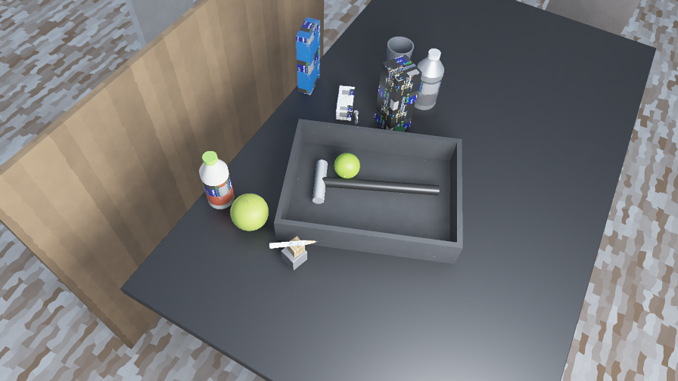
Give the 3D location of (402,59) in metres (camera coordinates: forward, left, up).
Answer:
(1.192, -0.152, 0.312)

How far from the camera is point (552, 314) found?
1.05m

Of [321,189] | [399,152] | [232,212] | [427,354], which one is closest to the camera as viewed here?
[427,354]

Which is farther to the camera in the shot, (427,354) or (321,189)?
(321,189)

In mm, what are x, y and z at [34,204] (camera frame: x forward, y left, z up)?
(1174, 714, -33)

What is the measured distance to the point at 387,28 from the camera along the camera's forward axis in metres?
1.56

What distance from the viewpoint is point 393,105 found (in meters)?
1.22

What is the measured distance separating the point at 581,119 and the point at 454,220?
546 millimetres

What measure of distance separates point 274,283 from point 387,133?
0.45 m

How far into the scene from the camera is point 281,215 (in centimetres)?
107.3

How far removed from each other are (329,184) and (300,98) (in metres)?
0.31

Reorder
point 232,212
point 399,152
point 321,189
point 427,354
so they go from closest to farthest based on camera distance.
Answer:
point 427,354 < point 232,212 < point 321,189 < point 399,152

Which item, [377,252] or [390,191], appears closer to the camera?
[377,252]

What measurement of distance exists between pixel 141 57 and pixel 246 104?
24.19 inches

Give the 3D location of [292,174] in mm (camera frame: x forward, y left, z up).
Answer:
(1161, 108, 38)

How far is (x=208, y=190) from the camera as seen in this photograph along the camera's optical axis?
1107 millimetres

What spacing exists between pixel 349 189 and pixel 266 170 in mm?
211

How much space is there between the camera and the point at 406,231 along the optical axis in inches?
45.08

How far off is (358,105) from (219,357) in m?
1.13

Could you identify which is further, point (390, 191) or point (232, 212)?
point (390, 191)

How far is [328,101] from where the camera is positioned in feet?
4.50

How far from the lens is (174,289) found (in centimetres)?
104.8

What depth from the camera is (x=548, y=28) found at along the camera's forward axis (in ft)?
5.21
